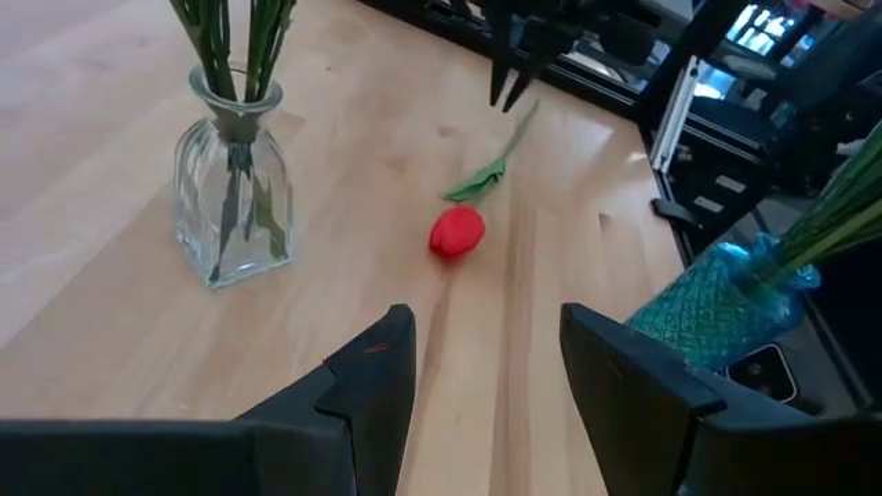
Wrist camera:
1. Suppose the blue textured vase at (724, 309) moved straight down the image without any sideways drift. Would it end up in the left half of the frame?
no
2. From the camera's view, which of the two is not the rightmost: the red tulip bud at (458, 229) or the blue textured vase at (724, 309)?
the red tulip bud
